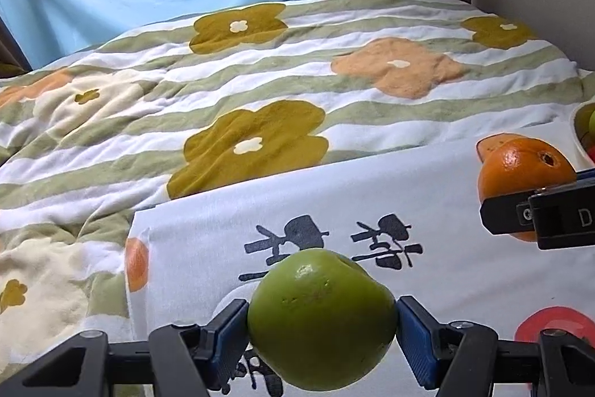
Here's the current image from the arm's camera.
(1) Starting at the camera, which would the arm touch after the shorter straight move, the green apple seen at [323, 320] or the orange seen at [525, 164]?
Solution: the green apple
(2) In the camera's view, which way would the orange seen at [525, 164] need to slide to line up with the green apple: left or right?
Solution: left
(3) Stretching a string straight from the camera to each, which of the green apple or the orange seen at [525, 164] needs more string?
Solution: the orange
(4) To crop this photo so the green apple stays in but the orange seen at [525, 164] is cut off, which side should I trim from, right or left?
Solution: right
